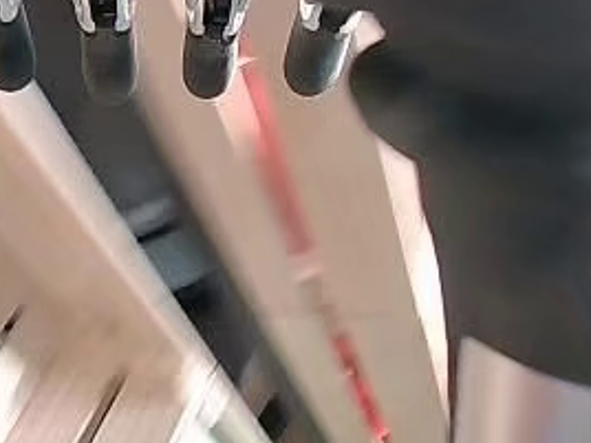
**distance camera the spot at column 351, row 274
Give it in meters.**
0.45 meters

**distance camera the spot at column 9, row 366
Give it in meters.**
0.47 meters

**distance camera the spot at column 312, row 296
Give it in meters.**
0.48 meters

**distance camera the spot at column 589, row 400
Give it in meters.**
0.08 meters

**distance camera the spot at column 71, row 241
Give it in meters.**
0.39 meters

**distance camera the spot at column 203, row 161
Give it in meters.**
0.38 meters

